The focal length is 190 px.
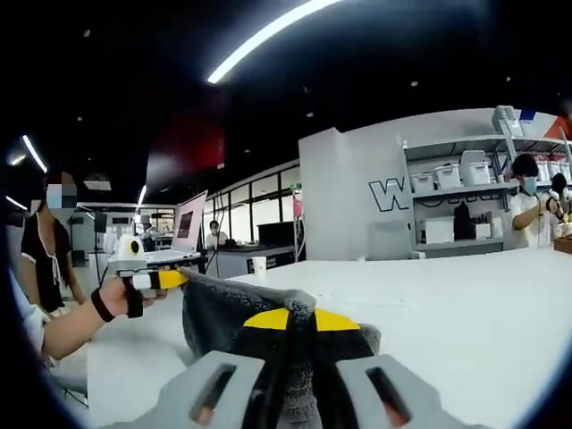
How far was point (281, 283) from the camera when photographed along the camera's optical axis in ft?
2.264

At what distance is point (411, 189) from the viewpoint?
1.872 meters

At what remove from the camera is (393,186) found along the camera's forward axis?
240.5 centimetres

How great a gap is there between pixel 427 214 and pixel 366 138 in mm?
1488

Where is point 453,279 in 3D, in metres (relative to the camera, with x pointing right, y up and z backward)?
(0.505, -0.178, -0.432)

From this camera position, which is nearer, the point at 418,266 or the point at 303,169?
the point at 418,266

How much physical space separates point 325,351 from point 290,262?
2882 mm

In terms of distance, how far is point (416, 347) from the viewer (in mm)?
197

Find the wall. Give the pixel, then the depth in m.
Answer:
[386,193], 2.470 m

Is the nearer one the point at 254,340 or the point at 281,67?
the point at 254,340

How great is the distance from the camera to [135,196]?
4.772 m

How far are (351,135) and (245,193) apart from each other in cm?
326.4

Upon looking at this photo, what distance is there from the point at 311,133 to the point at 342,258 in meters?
2.166

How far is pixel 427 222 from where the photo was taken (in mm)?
1802

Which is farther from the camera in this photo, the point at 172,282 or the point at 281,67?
the point at 281,67

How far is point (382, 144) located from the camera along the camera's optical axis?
247.7cm

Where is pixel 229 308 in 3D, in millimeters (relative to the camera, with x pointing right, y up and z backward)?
(-64, -81, -159)

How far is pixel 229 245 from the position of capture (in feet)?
9.596
